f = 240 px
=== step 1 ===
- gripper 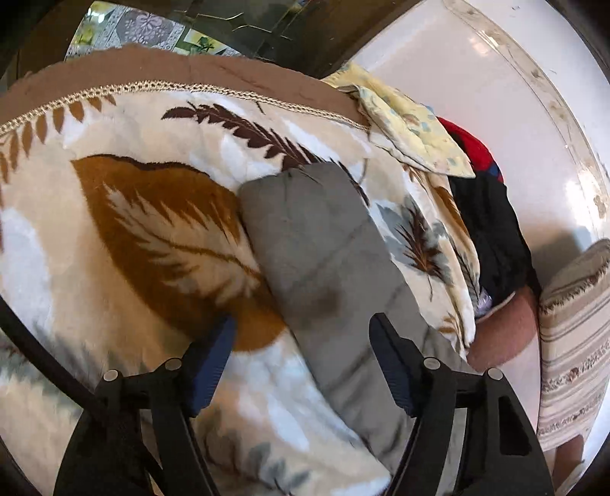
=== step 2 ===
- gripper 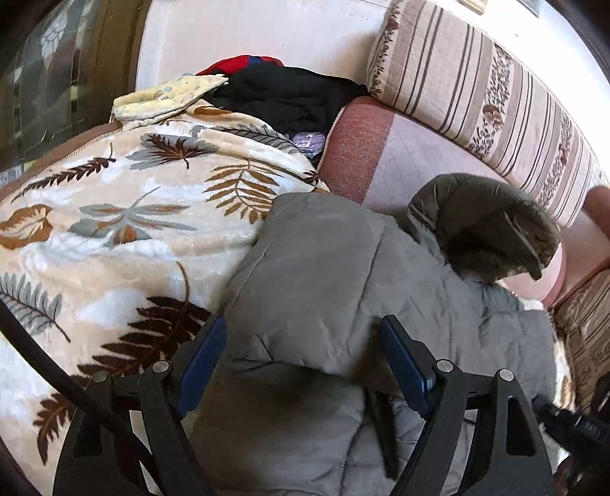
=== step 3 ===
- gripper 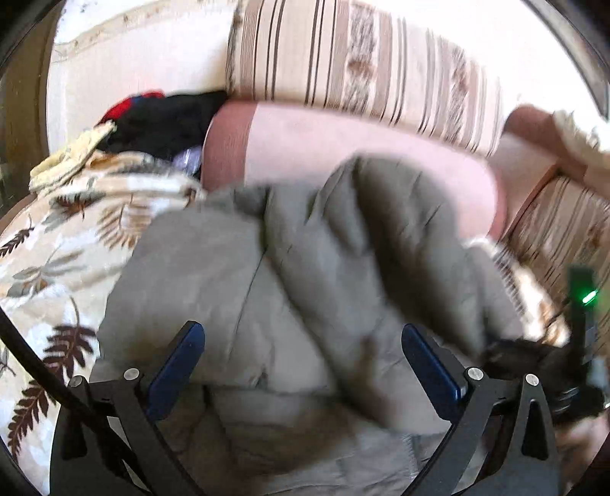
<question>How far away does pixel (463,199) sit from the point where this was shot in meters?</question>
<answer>0.459</answer>
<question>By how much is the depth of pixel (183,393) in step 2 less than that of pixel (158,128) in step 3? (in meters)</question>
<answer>0.363</answer>
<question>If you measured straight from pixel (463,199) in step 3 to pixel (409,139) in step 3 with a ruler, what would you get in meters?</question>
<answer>0.195</answer>
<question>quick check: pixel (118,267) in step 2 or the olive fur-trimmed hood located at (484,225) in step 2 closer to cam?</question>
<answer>pixel (118,267) in step 2</answer>
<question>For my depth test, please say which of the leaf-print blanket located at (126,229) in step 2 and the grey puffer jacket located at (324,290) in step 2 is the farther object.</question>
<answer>leaf-print blanket</answer>
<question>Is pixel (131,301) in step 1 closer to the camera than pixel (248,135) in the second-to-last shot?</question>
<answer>yes</answer>
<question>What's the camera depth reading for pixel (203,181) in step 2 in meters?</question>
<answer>0.307</answer>
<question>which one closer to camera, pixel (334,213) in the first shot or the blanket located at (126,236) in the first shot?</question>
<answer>blanket located at (126,236) in the first shot</answer>
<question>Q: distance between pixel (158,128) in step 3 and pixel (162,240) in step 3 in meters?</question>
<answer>0.432</answer>
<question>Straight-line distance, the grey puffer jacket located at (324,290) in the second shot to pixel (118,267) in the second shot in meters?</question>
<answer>0.191</answer>
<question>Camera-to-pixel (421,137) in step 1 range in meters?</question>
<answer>0.381</answer>
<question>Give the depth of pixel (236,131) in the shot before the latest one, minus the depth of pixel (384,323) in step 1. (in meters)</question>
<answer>0.299</answer>
